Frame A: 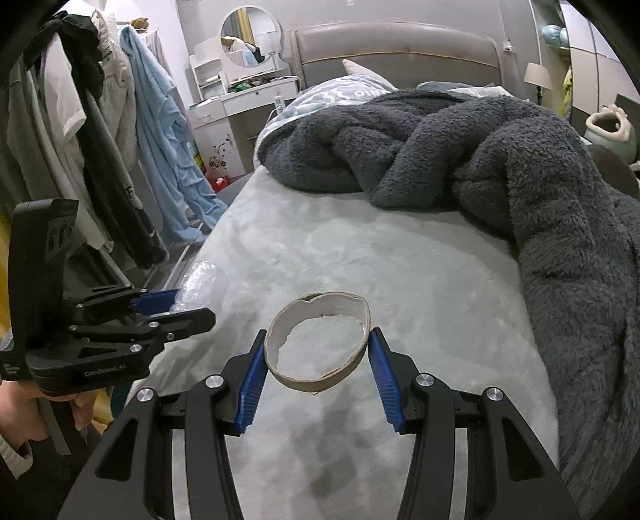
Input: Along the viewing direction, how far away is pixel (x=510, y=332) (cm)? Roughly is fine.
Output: ~15 centimetres
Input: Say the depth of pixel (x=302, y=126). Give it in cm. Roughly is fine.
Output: ~31 centimetres
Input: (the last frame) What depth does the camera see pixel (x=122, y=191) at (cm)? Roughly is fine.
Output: ~48 centimetres
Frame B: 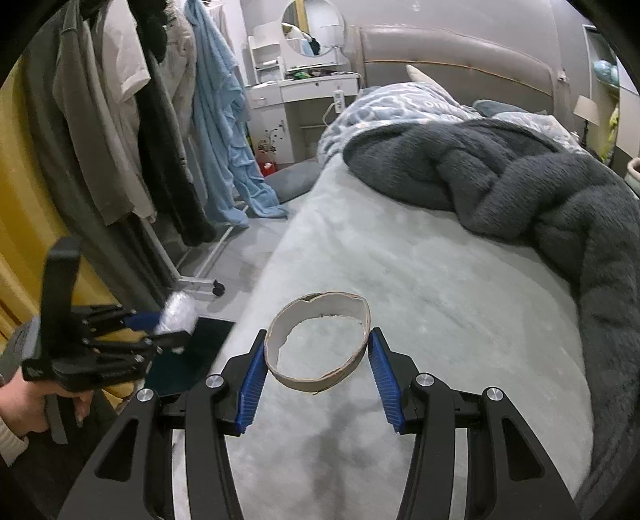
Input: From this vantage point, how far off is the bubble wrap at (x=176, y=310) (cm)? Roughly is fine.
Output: ~22 centimetres
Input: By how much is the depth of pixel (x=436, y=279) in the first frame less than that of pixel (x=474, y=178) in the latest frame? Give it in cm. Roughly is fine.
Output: 6 centimetres
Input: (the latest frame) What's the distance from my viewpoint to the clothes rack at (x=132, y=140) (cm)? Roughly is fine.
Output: ~42 centimetres
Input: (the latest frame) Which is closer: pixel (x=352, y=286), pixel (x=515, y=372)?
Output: pixel (x=515, y=372)
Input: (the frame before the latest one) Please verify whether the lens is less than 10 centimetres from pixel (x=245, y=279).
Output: no
